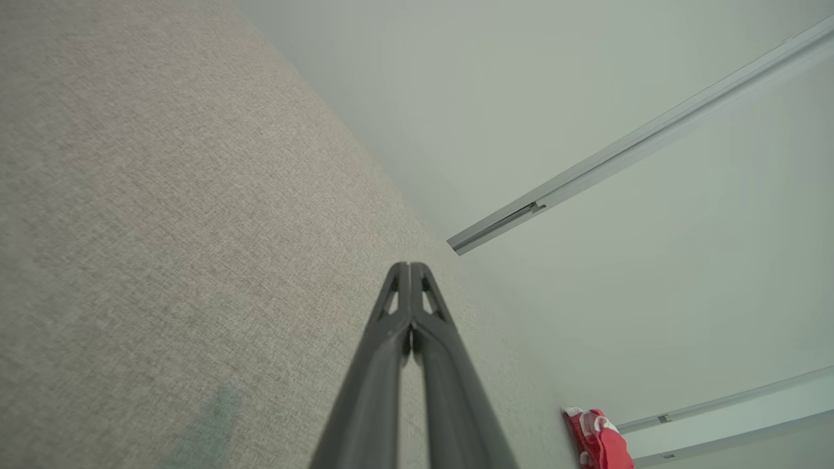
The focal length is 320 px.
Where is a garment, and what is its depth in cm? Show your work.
Location: (600, 440)
Edges: (577, 446), (618, 432)
Size in pixels = sqrt((618 - 577)^2 + (446 - 432)^2) = 43 px
Physical size: about 6.6 cm
Distance from the camera = focal length * physical size / size in pixels = 320 * 6.6 / 43 = 49.1 cm
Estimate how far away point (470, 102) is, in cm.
66.5
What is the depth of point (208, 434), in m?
0.135
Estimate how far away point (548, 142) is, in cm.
69.4
